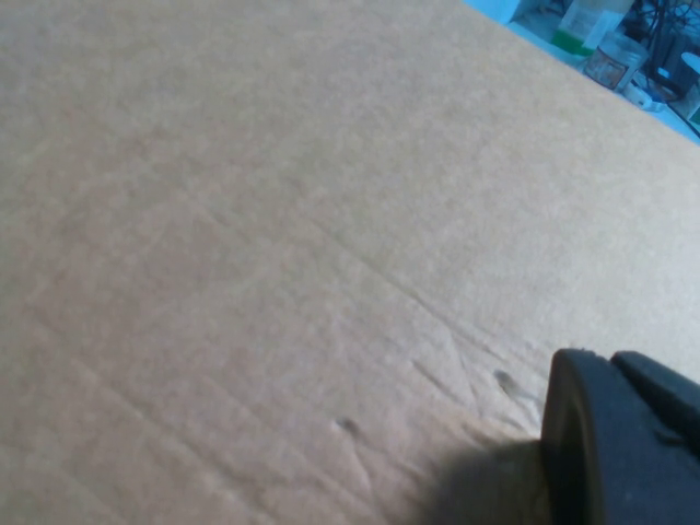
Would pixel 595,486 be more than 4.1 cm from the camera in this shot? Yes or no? Yes.
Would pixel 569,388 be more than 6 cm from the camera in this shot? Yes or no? Yes.
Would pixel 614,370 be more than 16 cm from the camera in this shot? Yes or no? No.
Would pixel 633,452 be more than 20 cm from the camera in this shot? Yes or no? No.
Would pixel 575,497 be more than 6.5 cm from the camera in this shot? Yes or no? Yes.
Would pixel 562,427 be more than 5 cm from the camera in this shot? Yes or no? Yes.
